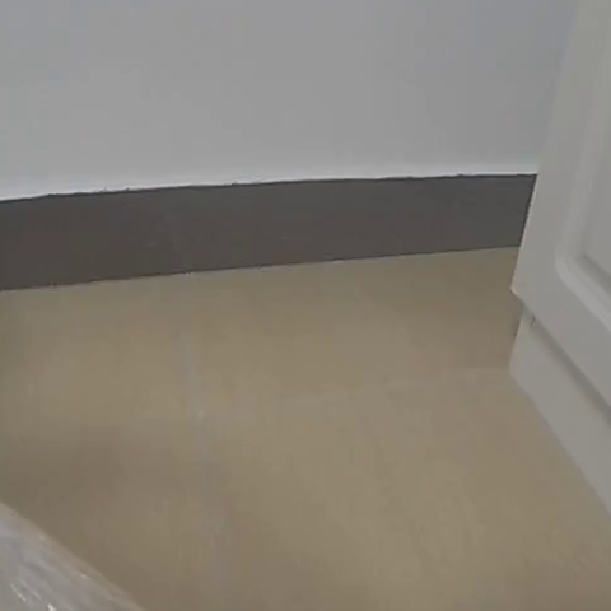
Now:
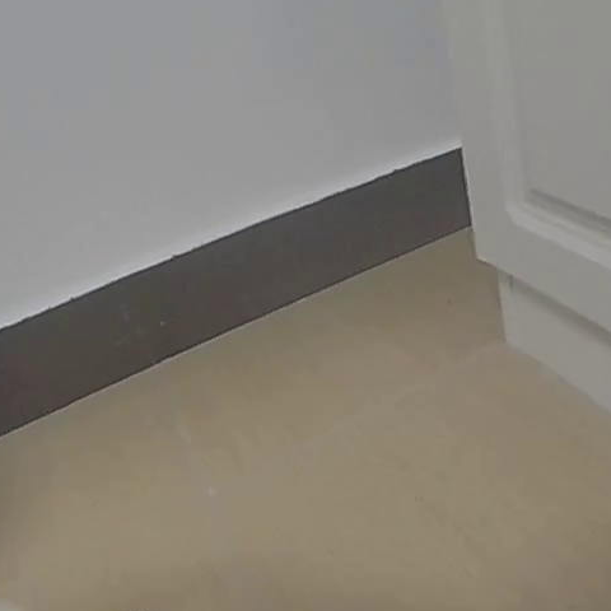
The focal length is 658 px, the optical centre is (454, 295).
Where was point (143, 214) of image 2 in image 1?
[219, 135]
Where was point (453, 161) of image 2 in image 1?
[523, 185]
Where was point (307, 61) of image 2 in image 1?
[418, 48]
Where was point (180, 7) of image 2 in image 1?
out of view
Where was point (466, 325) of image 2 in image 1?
[478, 342]
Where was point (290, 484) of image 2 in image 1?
[274, 432]
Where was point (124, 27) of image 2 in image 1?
out of view
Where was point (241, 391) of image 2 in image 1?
[253, 328]
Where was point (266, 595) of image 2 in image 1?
[222, 526]
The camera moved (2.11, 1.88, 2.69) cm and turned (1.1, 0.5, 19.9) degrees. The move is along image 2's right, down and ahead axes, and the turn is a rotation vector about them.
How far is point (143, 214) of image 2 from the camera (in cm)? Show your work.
In image 1: (219, 135)
Lens distortion: too large to triangulate
Depth by eye: about 54.9 cm
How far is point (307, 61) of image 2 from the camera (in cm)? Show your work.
In image 1: (418, 48)
Lens distortion: too large to triangulate
Depth by eye: about 58.5 cm
